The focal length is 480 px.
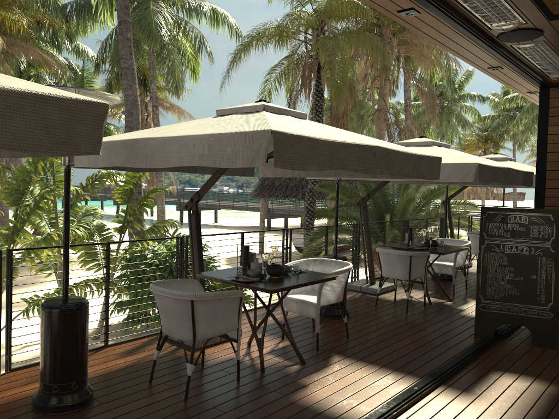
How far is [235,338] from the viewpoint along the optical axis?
3.88 m

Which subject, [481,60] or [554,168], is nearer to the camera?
[481,60]

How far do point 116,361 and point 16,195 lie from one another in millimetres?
5055

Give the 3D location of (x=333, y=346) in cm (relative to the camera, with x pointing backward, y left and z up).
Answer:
(-475, -53, -143)

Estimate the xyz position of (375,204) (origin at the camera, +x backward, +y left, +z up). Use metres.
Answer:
(-13.71, -2.73, -0.13)

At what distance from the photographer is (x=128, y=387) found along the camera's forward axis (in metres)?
3.66

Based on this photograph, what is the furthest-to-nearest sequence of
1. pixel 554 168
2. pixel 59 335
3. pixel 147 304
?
pixel 147 304
pixel 554 168
pixel 59 335

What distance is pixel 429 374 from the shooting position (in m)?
4.01

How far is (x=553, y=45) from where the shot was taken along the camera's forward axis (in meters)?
4.62

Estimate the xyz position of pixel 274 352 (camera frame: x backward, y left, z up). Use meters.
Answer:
(-4.51, 0.05, -1.42)

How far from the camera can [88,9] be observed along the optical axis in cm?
2087

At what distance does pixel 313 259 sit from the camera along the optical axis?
526cm

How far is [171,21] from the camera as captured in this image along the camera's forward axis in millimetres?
21308

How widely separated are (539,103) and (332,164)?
4.59 m

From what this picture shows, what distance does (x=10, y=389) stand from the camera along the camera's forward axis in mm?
3566

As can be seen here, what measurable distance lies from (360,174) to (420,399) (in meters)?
2.32

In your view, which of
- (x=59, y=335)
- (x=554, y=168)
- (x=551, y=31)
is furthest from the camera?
(x=554, y=168)

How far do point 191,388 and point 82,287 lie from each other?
564 cm

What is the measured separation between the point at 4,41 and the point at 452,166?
56.4 feet

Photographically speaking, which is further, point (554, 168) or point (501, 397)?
point (554, 168)

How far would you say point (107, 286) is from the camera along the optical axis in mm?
4487

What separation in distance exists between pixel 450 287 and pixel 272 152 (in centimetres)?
486

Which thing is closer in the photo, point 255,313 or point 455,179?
point 255,313
